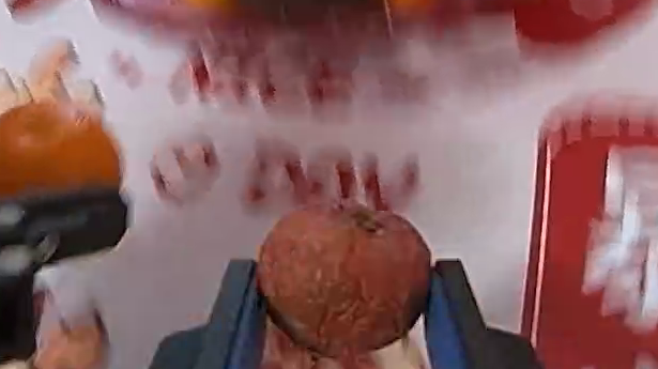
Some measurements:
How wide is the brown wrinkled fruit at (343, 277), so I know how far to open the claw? 1.2 inches wide.
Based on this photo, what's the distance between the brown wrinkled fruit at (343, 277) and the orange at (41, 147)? My estimate is 3.9 inches.
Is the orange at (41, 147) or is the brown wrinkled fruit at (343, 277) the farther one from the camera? The farther one is the orange.
